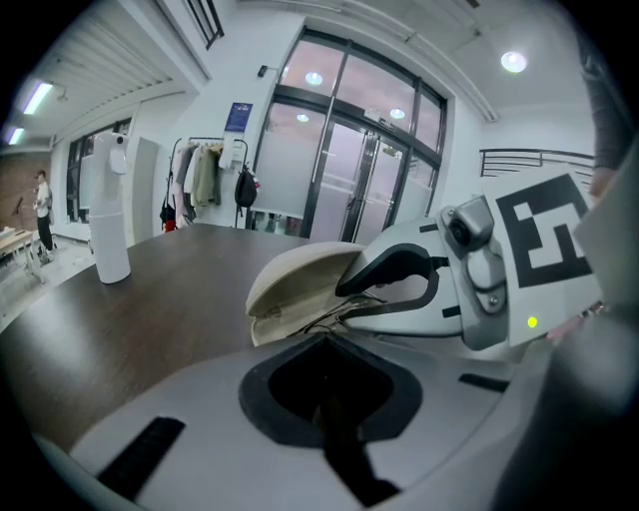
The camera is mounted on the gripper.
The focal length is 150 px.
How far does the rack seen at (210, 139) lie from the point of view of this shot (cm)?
129.6 cm.
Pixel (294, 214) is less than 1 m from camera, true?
No.
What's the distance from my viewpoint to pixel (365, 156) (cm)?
The camera is 217.4 cm from pixel (365, 156).
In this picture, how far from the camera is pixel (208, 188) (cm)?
Maybe 138.1 cm.
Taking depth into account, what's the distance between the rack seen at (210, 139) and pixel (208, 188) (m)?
~0.662 m
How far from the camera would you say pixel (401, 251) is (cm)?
It's roughly 12.3 cm from the lens.
